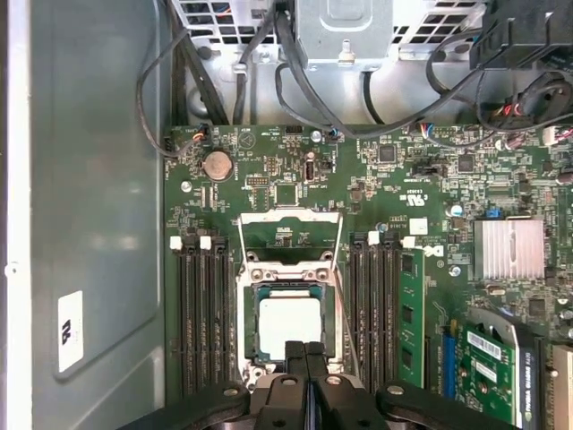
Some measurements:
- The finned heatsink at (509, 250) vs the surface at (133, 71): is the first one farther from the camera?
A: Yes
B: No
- A
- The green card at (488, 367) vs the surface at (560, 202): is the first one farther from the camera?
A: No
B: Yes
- A
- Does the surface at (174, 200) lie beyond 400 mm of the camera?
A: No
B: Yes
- A
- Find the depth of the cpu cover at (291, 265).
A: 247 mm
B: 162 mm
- A
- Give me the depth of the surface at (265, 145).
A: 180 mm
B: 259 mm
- B
